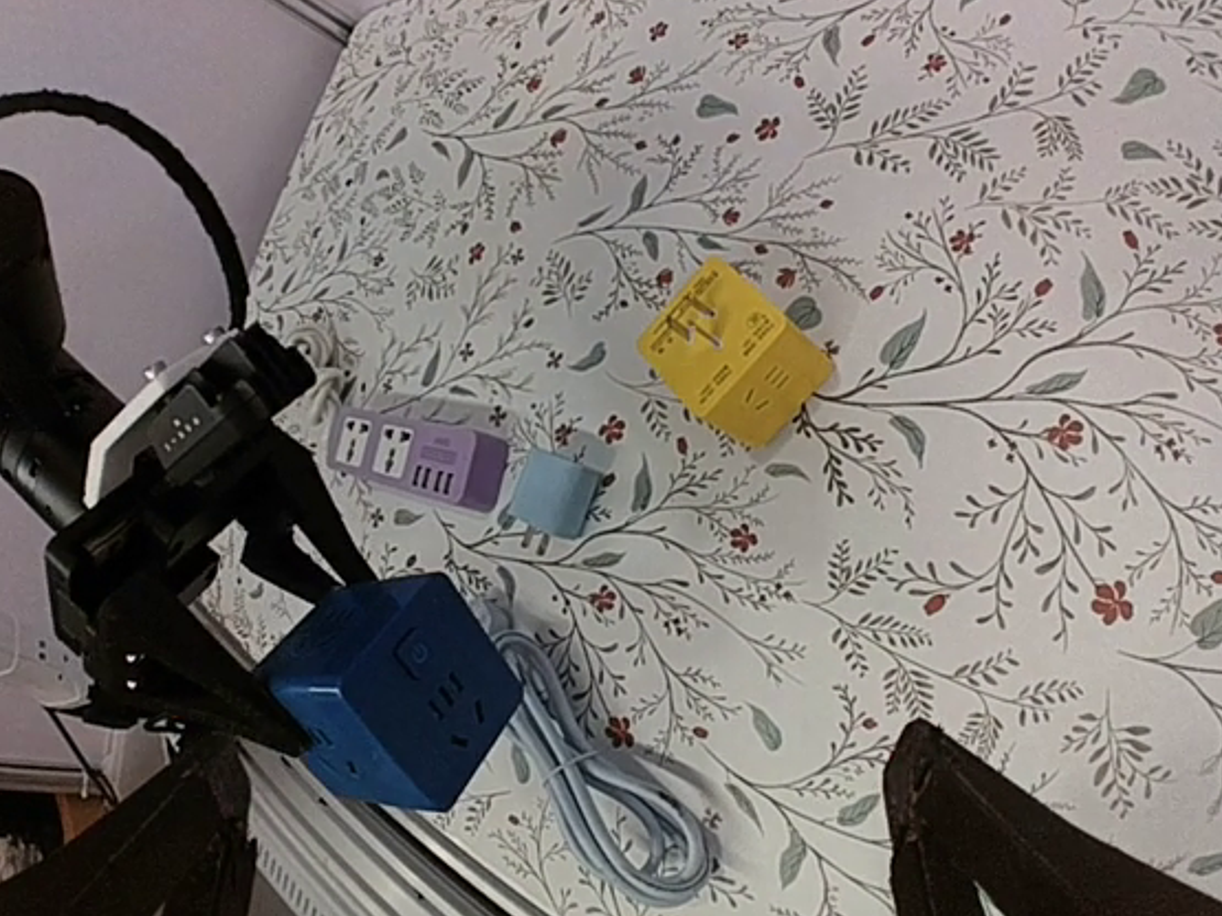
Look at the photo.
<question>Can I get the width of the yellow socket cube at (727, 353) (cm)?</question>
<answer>8.0 centimeters</answer>
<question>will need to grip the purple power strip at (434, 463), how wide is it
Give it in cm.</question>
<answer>4.9 centimeters</answer>
